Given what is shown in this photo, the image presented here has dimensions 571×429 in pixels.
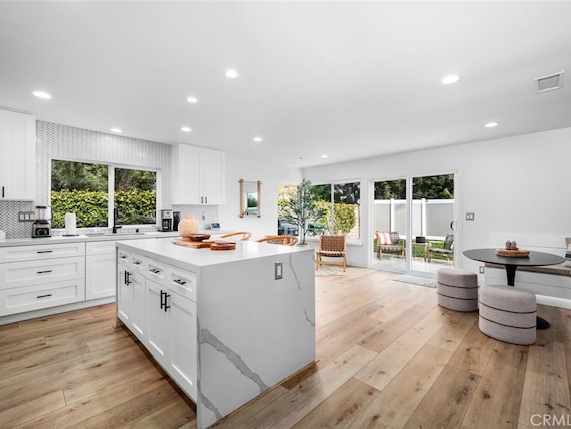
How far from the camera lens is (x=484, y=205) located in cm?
464

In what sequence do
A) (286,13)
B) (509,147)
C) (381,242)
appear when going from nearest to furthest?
1. (286,13)
2. (509,147)
3. (381,242)

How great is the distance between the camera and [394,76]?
97.5 inches

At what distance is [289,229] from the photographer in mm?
7484

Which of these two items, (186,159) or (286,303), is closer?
(286,303)

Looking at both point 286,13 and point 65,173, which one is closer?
point 286,13

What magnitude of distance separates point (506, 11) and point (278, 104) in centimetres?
207

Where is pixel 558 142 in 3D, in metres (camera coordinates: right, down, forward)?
(3.98, -1.05, 3.95)

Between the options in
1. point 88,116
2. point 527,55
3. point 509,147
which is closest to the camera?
point 527,55

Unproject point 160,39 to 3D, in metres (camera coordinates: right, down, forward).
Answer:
(-0.91, -1.27, 2.03)

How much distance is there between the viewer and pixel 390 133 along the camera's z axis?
13.9ft

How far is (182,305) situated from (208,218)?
4020 mm

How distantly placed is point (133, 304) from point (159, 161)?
312 cm

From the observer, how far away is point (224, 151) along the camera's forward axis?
5.57 metres

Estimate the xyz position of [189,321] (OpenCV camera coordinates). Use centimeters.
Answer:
(-58, 64, 168)

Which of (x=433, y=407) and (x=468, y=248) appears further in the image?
(x=468, y=248)

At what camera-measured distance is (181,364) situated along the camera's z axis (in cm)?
180

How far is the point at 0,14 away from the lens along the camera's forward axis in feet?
5.93

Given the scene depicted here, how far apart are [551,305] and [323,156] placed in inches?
174

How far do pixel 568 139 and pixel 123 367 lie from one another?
6058 millimetres

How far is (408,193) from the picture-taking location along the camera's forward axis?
5624mm

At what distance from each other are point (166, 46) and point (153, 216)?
11.5 ft

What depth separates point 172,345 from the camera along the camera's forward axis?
1892mm
